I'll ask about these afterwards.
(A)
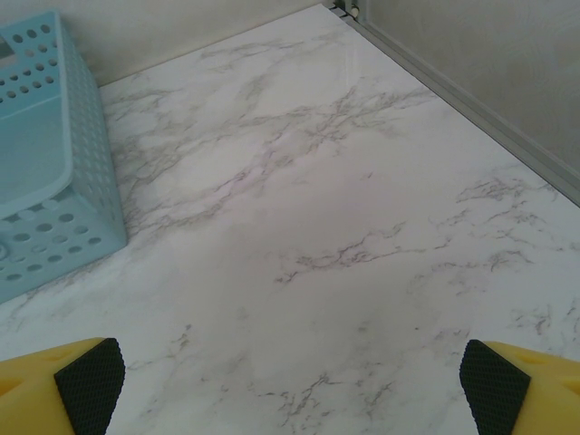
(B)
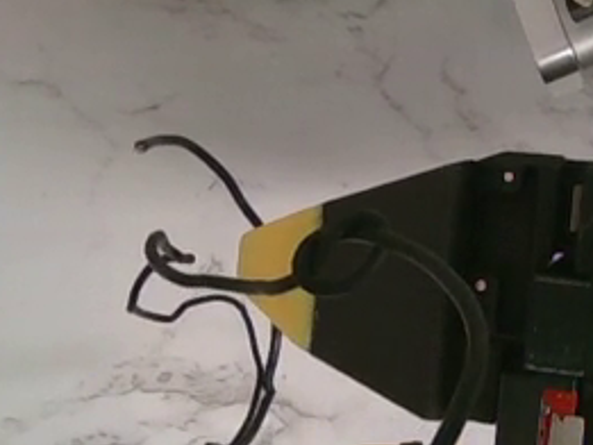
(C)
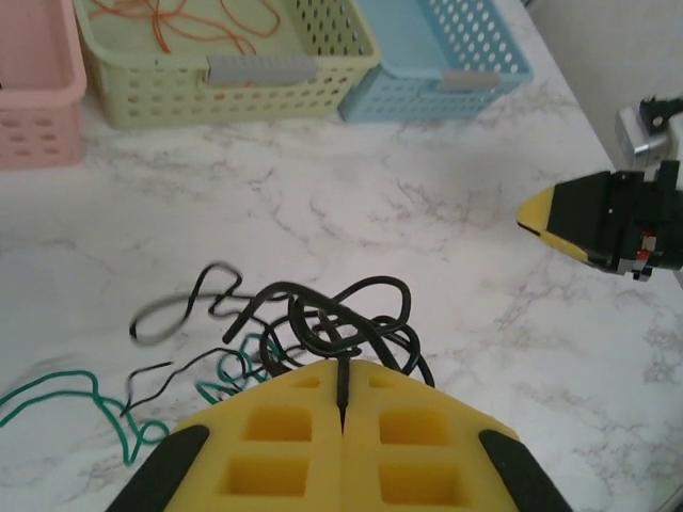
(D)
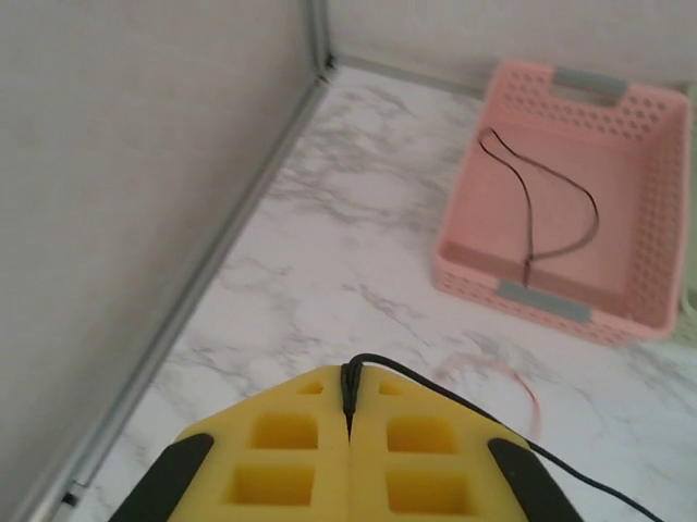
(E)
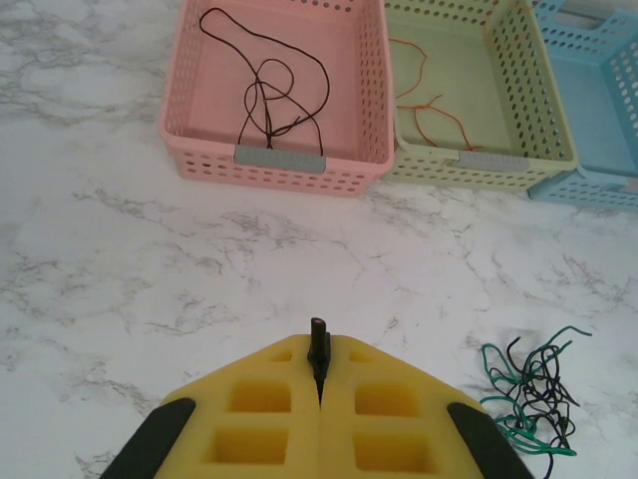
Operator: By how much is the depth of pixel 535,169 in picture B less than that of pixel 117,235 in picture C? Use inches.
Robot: 4 inches
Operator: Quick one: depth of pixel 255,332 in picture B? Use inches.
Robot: 14 inches
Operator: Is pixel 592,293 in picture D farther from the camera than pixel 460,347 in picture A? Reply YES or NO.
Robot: YES
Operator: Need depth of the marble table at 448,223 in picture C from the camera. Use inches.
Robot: 16 inches
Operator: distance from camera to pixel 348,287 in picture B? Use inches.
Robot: 8 inches
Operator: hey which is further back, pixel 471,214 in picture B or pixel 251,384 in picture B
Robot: pixel 251,384 in picture B
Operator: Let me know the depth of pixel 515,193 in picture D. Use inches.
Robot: 20 inches
